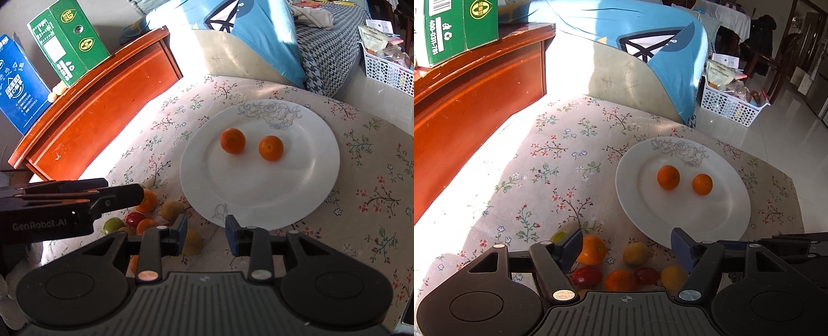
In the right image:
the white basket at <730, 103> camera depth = 43 inches
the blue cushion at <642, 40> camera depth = 13 inches
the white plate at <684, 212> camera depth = 11 inches
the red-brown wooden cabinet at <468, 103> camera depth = 10 inches
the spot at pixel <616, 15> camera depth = 12 inches
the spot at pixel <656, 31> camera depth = 12 inches
